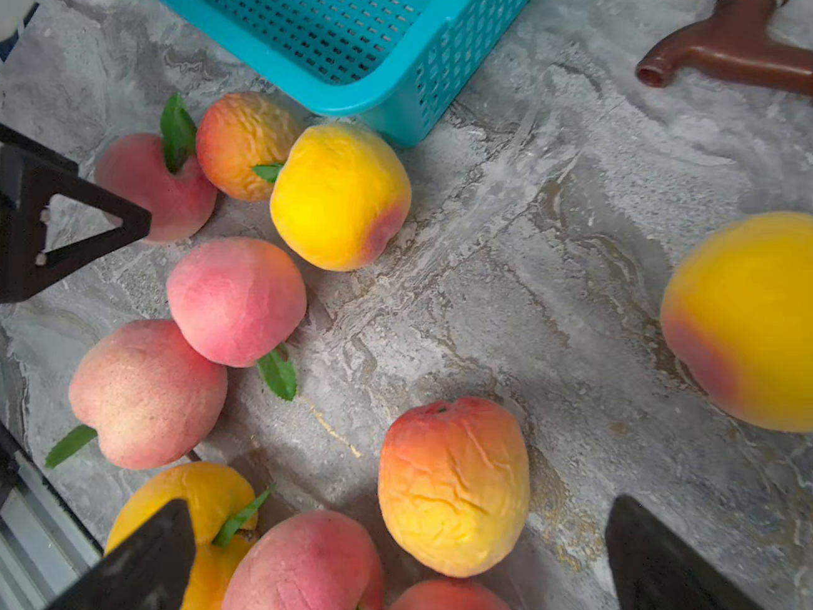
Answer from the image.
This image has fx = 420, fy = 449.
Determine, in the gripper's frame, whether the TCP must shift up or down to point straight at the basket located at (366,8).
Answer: To aim directly at the basket located at (366,8), the end effector must shift, in its own frame, up.
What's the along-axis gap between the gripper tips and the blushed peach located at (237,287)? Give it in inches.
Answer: Approximately 5.4 inches.
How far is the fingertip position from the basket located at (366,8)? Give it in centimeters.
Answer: About 34.7 centimeters straight-line.
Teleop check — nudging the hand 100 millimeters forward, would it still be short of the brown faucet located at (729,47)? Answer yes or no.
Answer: yes
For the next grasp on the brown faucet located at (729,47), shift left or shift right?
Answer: Right!
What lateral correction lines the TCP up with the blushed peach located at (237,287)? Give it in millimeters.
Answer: Something like 91 millimeters left.
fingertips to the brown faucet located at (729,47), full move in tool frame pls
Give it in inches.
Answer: It's 6.7 inches right, 3.7 inches up and 7.4 inches forward.
